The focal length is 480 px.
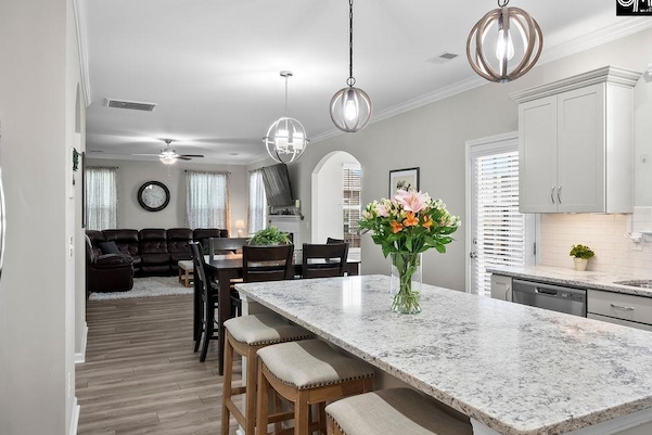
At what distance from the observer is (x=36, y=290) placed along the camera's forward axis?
2.36 m

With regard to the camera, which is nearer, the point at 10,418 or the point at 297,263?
the point at 10,418

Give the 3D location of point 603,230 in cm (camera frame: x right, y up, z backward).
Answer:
(209, -10, -361)

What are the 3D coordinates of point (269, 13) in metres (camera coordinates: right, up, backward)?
(-0.39, 1.40, -3.31)

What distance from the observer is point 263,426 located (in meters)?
2.14

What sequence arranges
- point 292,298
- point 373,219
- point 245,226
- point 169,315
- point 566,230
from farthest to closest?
point 245,226, point 169,315, point 566,230, point 292,298, point 373,219

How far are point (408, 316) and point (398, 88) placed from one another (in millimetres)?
3670

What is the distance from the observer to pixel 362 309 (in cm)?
206

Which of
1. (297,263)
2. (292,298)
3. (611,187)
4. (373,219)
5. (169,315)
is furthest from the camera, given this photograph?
(169,315)

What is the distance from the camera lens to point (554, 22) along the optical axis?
3.42 meters

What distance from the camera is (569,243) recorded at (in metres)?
3.88

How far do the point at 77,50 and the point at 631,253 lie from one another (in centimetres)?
428

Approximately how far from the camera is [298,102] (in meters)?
5.90

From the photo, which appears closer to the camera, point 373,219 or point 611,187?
point 373,219

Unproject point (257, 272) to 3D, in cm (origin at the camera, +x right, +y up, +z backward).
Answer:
(-57, -46, -403)

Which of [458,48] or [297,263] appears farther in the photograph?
[297,263]

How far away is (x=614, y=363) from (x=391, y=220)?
86 centimetres

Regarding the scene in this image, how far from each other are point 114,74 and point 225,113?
197cm

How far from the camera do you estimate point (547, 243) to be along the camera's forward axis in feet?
13.3

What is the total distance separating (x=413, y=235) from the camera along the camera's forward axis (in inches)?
73.9

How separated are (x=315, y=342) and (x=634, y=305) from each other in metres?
1.99

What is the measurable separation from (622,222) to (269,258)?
2.68m

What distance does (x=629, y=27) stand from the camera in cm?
336
